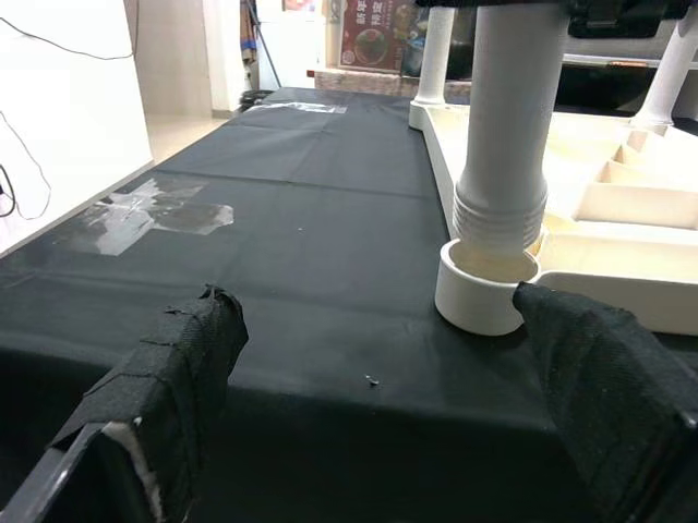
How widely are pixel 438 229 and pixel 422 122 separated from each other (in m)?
0.348

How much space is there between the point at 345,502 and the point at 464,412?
7.5 centimetres

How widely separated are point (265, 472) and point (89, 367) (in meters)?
0.098

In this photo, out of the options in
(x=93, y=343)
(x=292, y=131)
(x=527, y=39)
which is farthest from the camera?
(x=292, y=131)

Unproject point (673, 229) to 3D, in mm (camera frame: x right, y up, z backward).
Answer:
(275, 31, -387)

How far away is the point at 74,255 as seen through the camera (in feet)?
0.981

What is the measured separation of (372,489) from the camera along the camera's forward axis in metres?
0.210

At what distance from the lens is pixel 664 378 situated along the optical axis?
2.52 inches

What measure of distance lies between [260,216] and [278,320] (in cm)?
14.5

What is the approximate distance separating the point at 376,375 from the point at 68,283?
0.197 meters

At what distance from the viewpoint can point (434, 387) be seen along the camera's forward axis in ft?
0.686

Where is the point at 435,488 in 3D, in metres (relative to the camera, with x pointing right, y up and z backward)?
(0.036, -0.102, -0.203)

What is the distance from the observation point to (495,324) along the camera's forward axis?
0.773ft

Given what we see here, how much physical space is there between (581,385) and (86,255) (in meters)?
0.314

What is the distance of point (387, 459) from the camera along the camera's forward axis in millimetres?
202

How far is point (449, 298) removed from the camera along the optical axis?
25.1cm

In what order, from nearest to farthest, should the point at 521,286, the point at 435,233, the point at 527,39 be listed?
the point at 521,286, the point at 527,39, the point at 435,233

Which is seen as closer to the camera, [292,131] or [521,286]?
[521,286]

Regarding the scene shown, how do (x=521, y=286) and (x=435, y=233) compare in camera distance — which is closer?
(x=521, y=286)

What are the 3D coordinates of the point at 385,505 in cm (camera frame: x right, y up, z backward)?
(1.4, -11.4, -21.1)

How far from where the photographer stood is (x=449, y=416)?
0.634 feet

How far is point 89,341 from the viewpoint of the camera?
22.6 centimetres
